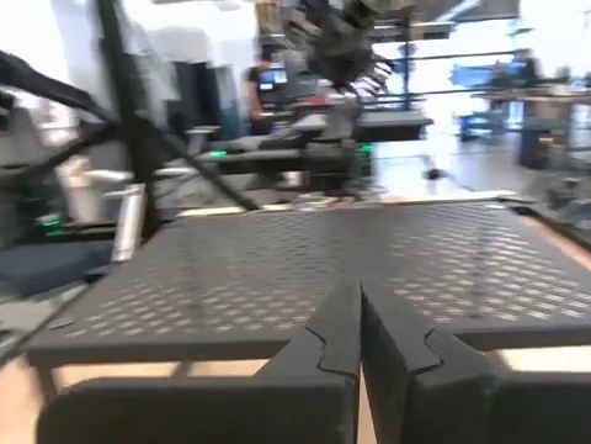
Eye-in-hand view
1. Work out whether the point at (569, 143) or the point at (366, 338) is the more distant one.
the point at (569, 143)
